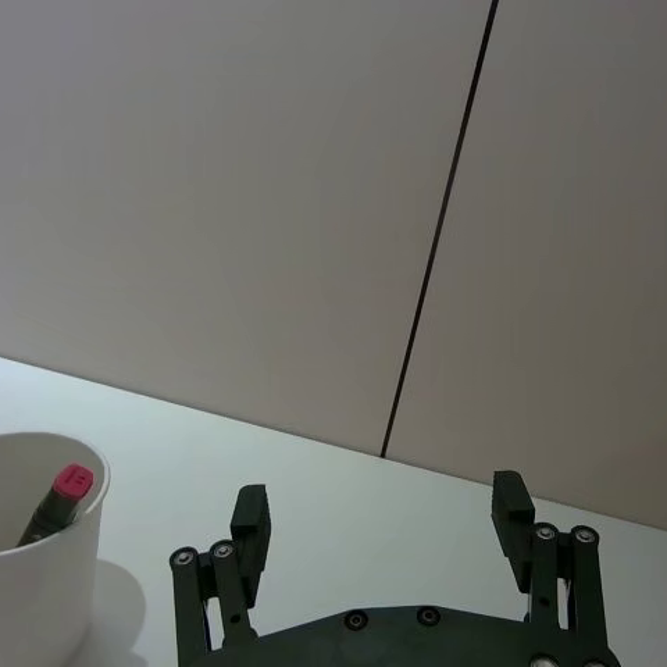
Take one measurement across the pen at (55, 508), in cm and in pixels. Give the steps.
True size ~ 1.6 cm
Edge pixels: (42, 500), (73, 520)
Size in pixels = sqrt((73 - 42)**2 + (520 - 500)**2) = 37 px
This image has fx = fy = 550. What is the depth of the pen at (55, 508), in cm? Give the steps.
Distance = focal length * true size / size in pixels = 550 * 1.6 / 37 = 23.8 cm
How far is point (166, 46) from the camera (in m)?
0.406
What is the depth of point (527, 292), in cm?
44.0
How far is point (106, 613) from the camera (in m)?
0.335
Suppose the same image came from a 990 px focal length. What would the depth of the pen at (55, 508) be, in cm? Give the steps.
Distance = focal length * true size / size in pixels = 990 * 1.6 / 37 = 42.8 cm
